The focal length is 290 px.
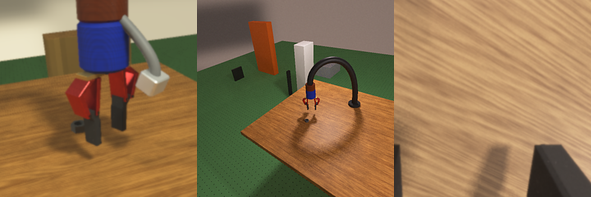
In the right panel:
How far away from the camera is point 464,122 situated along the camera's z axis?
0.137 meters

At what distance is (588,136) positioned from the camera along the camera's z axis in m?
0.154

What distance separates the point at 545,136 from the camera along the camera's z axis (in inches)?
5.86

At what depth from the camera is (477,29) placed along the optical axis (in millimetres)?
119

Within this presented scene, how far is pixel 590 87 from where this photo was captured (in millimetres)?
142

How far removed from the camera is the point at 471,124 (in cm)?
13.8

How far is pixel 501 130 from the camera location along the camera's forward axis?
143 mm

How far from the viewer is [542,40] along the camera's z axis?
0.127m
